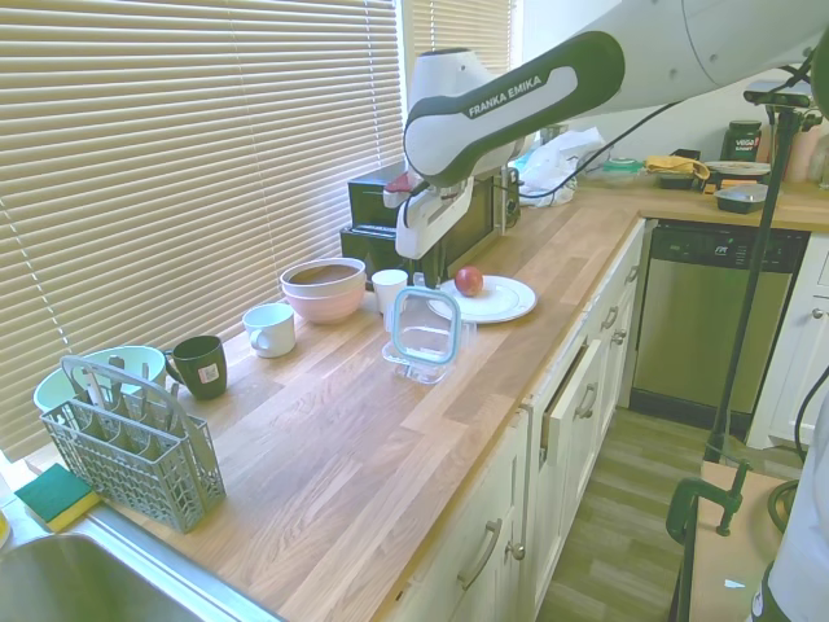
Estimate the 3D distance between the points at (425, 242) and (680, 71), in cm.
37.3
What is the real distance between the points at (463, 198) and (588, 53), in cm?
38.3
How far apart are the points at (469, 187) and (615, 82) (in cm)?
38.6
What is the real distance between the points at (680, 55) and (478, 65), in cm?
26.7
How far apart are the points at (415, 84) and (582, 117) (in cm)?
25.4
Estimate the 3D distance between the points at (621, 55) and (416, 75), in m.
0.284
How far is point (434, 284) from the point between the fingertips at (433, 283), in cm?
1.0
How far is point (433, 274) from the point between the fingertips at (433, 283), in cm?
2.8
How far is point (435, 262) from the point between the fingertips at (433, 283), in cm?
5.4
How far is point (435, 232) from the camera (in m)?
0.740
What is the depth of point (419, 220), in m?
0.680
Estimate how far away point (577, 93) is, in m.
0.446
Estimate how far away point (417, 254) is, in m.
0.706
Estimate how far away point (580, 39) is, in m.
0.434
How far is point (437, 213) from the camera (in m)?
0.731
